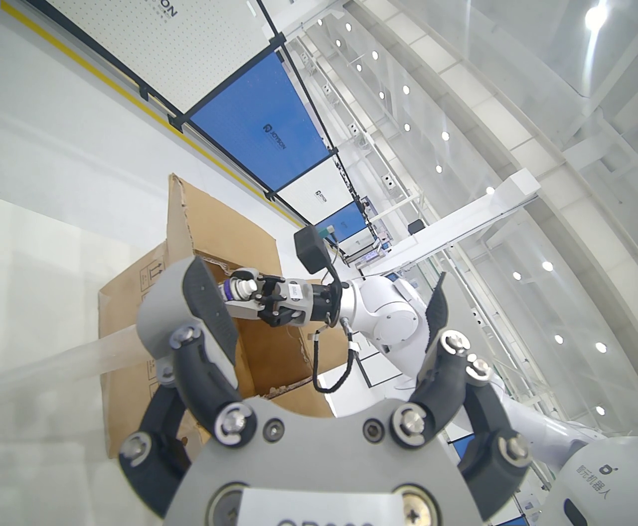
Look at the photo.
Operator: Estimate depth: the spot at pixel [283, 323].
A) 54 cm B) 11 cm C) 32 cm D) 19 cm
Robot: C)
Operator: Estimate depth: the spot at pixel [414, 71].
A) 959 cm B) 1544 cm C) 2486 cm D) 596 cm
Robot: D)
Operator: Estimate depth: the spot at pixel [135, 281].
A) 30 cm B) 167 cm C) 54 cm D) 95 cm
Robot: A)
Operator: Estimate depth: the spot at pixel [357, 212].
A) 439 cm B) 309 cm
Robot: A)
Operator: Estimate depth: the spot at pixel [550, 111].
A) 405 cm B) 257 cm
Robot: A)
Operator: Estimate depth: the spot at pixel [112, 215].
A) 109 cm B) 206 cm
Robot: A)
Operator: What depth does the camera see the spot at pixel [204, 404] at?
A) 11 cm B) 4 cm C) 2 cm D) 6 cm
Robot: D)
Operator: How far would I have to move to get from the spot at pixel [357, 212] to the spot at pixel [550, 111] in a straight line?
A) 262 cm B) 410 cm C) 168 cm
Robot: B)
